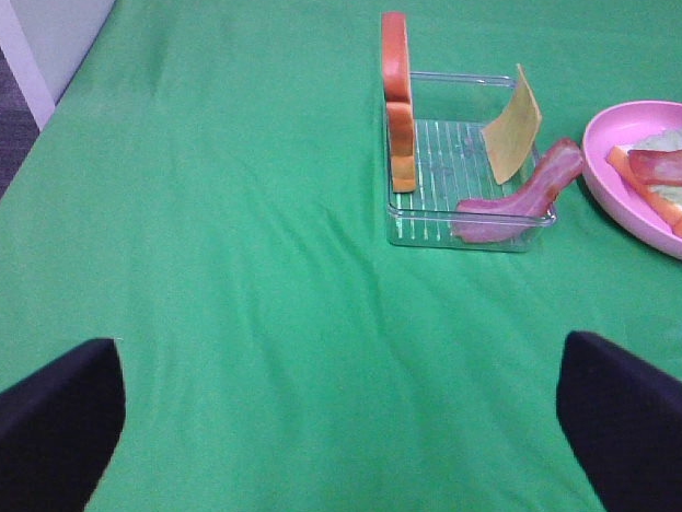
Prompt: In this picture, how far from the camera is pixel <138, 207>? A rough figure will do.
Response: 19 inches.

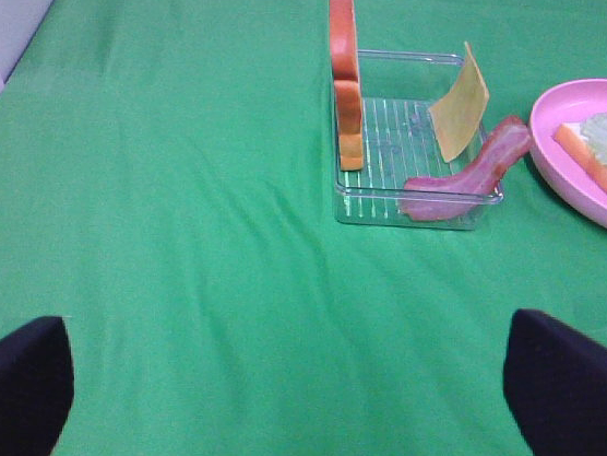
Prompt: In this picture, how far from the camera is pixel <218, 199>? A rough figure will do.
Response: 19 inches.

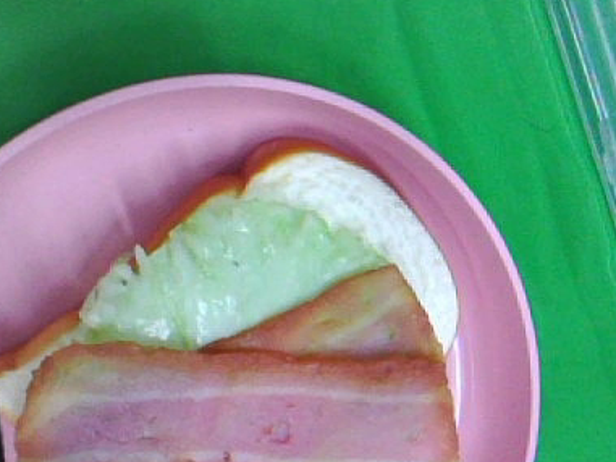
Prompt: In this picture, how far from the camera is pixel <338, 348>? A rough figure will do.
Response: 10 inches.

